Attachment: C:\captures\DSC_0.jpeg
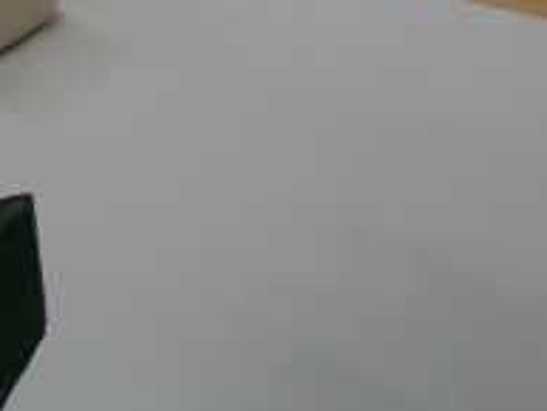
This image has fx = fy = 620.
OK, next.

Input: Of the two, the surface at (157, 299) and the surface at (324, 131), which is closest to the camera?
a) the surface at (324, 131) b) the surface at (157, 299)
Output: b
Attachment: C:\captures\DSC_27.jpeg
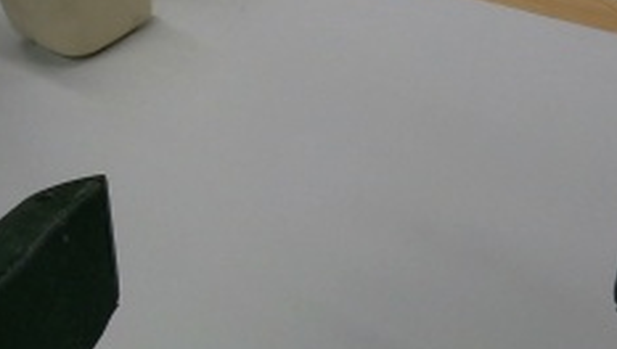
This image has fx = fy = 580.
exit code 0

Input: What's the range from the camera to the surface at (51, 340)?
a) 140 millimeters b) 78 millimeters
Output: b
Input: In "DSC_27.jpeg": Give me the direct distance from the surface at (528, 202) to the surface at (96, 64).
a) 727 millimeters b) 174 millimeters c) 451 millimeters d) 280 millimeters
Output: d
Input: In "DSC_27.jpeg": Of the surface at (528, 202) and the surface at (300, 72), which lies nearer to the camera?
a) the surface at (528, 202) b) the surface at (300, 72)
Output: a
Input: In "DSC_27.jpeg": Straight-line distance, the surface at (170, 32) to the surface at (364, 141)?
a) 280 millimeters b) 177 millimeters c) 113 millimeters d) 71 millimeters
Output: b
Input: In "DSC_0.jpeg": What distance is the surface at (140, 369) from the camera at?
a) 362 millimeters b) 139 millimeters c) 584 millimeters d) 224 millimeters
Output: d
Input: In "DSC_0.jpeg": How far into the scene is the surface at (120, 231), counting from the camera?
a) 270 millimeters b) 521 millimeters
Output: a
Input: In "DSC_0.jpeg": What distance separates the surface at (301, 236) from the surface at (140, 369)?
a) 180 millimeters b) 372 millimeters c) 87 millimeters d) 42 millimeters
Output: c
